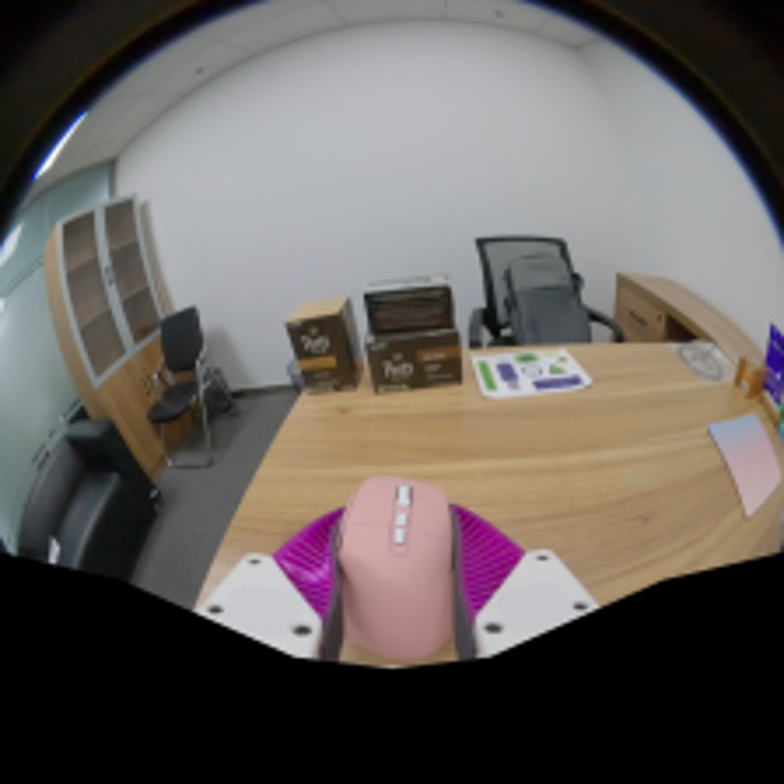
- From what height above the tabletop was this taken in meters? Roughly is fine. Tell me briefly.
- The camera is 0.28 m above the tabletop.
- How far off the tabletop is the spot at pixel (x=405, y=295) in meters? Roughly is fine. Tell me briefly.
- The spot at pixel (x=405, y=295) is 0.16 m above the tabletop.
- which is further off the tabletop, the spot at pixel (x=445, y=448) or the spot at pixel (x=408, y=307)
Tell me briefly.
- The one that's higher is the spot at pixel (x=408, y=307).
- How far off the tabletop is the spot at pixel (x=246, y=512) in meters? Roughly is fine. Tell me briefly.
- Measured up from the tabletop, the spot at pixel (x=246, y=512) is at 0.00 m.
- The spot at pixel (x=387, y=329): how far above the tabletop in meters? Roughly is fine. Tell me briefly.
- Measured up from the tabletop, the spot at pixel (x=387, y=329) is at 0.11 m.
